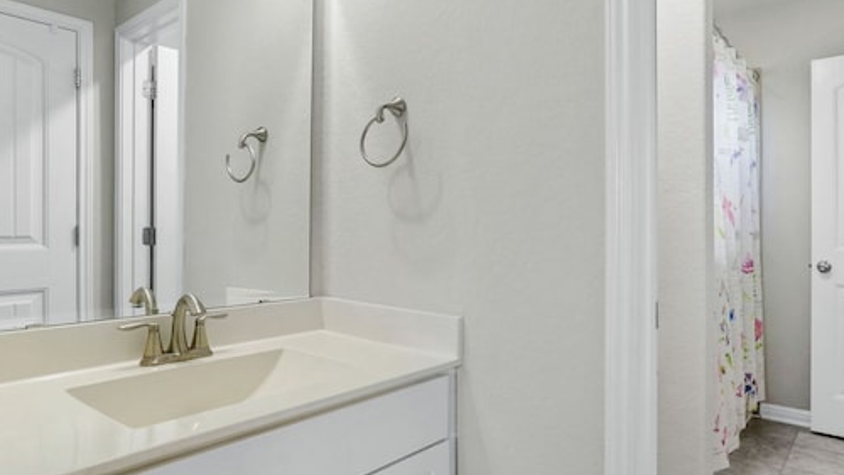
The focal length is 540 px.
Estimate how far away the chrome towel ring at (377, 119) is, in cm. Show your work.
Edges: (384, 102), (384, 168)
Physical span ~ 16.9 cm
Span in pixels = 168 - 102 = 66 px
Distance = focal length * physical span / span in pixels = 540 * 16.9 / 66 = 138.3 cm
